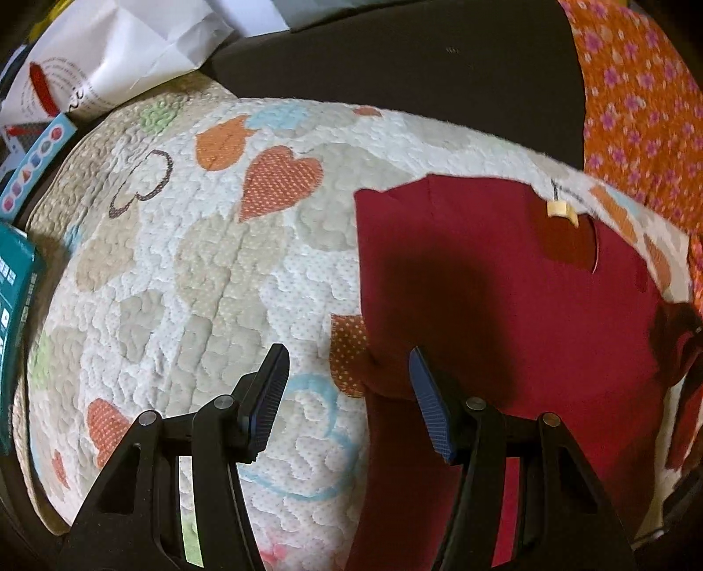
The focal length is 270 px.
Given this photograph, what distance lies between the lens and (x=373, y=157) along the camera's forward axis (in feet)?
0.846

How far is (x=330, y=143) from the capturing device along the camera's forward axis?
0.267 meters

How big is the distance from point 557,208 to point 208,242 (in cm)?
35.2

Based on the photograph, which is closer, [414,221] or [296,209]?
[414,221]

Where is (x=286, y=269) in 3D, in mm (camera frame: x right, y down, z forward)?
(-50, -15, 217)

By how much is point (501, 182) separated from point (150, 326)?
35.9 centimetres

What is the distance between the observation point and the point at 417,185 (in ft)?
0.721

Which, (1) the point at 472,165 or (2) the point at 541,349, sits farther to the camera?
(1) the point at 472,165

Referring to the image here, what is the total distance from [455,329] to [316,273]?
115 mm

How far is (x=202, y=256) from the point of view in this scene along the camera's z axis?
22.0 cm

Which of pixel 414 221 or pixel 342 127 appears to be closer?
pixel 414 221

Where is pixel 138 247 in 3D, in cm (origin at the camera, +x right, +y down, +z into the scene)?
(-22.2, -4.2, 22.2)

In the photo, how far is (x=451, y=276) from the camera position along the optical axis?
0.193 meters

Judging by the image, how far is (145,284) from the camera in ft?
0.681

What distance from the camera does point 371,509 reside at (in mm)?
134

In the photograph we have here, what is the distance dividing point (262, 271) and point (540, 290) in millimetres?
236

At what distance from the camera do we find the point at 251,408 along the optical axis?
0.246ft

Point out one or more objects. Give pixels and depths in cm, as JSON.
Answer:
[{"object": "heart-patterned quilt", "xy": [197, 263], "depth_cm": 21.7}, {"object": "dark red knit shirt", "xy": [505, 298], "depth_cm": 18.6}]
